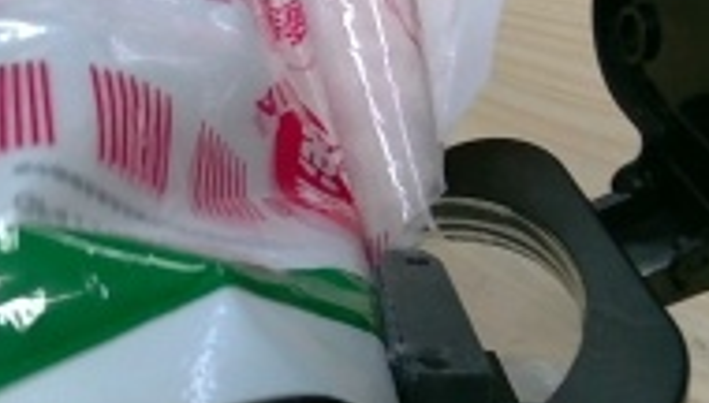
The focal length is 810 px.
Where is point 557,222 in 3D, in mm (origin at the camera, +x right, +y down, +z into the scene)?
(36, 4, 148)

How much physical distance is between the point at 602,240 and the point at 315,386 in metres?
0.08

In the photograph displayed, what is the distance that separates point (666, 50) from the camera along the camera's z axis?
0.462ft

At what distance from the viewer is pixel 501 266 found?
0.17 metres

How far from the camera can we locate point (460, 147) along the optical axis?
0.550 ft

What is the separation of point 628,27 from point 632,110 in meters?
0.01

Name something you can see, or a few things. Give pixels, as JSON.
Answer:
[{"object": "small glass jar", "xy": [617, 348]}]

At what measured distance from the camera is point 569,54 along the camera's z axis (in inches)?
12.15

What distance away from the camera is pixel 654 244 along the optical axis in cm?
14.0

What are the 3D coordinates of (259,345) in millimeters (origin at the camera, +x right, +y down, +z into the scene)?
(-9, 14, 76)

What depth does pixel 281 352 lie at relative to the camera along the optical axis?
0.250ft

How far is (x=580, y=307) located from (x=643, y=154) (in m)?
0.03

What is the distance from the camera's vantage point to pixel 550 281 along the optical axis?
156mm

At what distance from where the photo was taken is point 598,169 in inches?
10.46
